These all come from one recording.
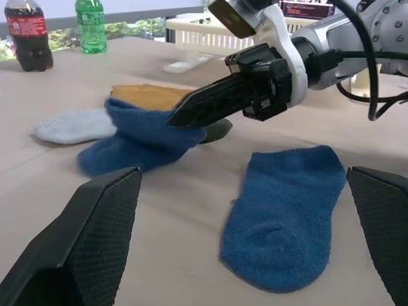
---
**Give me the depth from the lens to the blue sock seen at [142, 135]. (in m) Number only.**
0.309

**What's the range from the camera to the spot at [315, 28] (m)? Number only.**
0.264

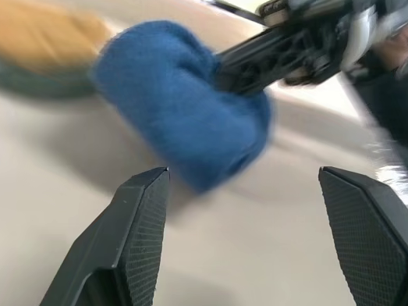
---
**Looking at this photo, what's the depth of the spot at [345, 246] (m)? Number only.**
0.082

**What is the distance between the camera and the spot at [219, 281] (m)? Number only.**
0.116

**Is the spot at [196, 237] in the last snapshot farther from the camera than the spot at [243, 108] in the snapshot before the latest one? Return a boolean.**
false

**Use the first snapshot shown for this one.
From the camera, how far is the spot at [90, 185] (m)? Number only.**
0.080

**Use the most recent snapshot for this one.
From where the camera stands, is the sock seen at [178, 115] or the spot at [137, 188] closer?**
spot at [137, 188]

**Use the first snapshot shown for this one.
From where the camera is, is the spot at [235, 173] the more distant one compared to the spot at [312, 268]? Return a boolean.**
true

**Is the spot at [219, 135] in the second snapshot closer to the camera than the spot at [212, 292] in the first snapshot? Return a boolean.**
true

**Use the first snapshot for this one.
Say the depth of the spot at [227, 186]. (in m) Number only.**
0.281

